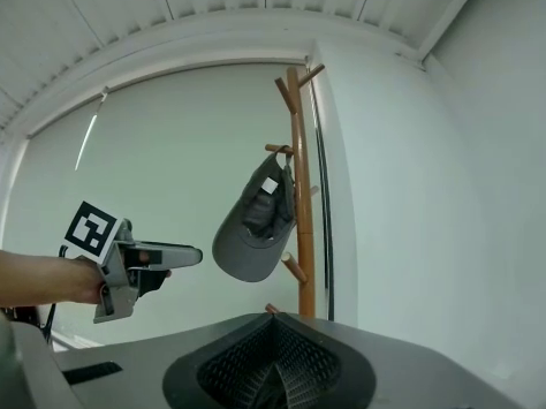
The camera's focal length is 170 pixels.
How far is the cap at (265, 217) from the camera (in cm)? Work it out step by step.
Physical size ≈ 24.0 cm
Opposite edges: (229, 275), (292, 175)
Size in pixels = √((292 - 229)² + (275 - 175)²) = 118 px
Depth = focal length × physical size / size in pixels = 170 × 24.0 / 118 = 34.6 cm
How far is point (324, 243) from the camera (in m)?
0.839
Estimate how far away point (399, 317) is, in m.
0.574
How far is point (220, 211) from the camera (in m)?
0.809
